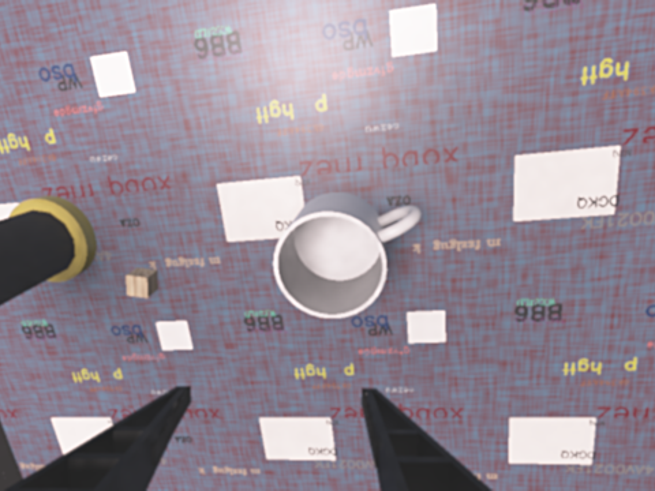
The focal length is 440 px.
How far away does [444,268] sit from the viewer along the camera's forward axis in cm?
42.1

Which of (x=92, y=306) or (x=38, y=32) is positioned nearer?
(x=38, y=32)

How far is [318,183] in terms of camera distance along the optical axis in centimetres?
40.9

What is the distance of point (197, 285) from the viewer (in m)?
0.457

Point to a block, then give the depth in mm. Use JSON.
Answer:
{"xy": [142, 283], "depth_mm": 438}

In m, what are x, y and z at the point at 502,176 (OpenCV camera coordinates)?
(0.154, -0.060, 0.389)

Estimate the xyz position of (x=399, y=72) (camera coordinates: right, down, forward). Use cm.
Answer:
(6.0, -14.6, 37.2)

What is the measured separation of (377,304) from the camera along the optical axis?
1.445 ft

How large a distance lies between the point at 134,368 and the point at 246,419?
0.466 ft

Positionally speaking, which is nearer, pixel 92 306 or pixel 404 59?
pixel 404 59

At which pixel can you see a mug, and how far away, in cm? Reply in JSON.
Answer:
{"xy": [337, 254], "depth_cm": 42.4}

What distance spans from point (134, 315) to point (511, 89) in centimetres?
43.3

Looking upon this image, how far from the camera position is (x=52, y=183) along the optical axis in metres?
0.439

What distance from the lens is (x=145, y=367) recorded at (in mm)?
497

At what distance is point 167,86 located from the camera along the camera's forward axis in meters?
0.396

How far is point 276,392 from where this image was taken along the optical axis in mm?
487

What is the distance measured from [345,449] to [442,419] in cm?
11.6

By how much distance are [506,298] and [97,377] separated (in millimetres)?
463

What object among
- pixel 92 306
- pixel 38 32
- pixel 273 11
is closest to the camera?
pixel 273 11
